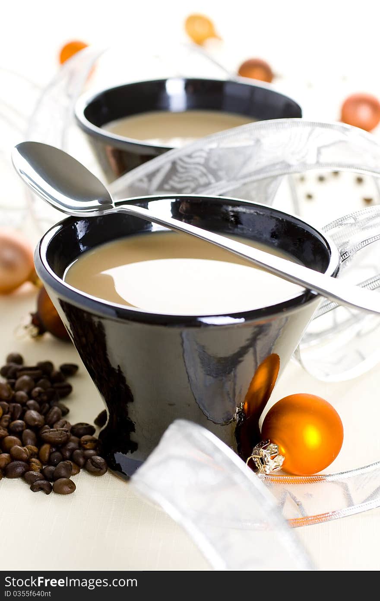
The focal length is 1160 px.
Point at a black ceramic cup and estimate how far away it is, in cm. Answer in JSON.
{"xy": [179, 344], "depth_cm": 39.4}
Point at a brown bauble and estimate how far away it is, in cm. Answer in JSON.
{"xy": [48, 318], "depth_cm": 51.9}
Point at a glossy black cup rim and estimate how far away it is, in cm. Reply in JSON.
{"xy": [173, 319], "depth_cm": 38.5}
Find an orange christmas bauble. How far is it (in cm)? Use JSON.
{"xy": [304, 433], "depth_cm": 43.7}
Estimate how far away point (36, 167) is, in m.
0.48
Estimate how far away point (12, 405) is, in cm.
46.9
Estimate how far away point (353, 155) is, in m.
0.51
